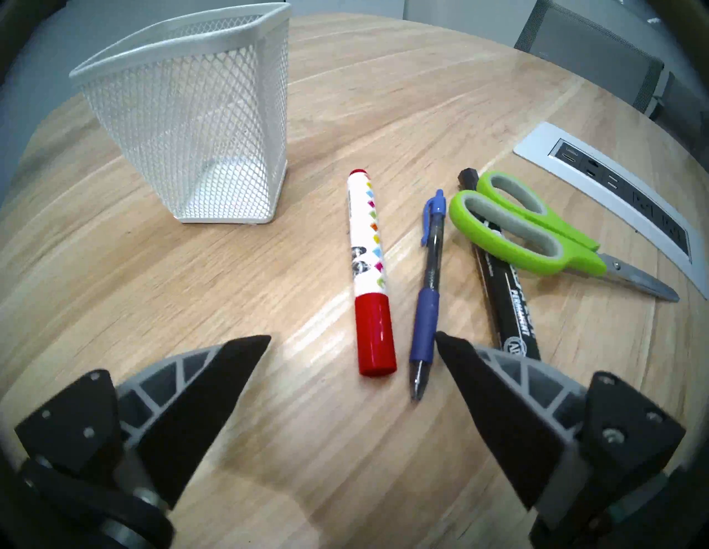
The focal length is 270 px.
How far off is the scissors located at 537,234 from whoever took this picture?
14.5 cm
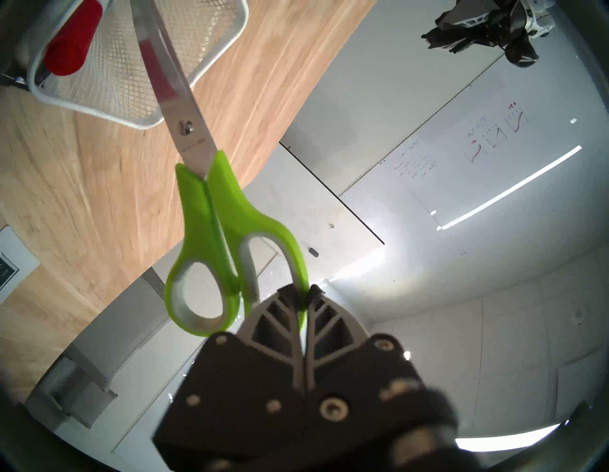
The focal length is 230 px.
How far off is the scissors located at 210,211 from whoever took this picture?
10.3 cm
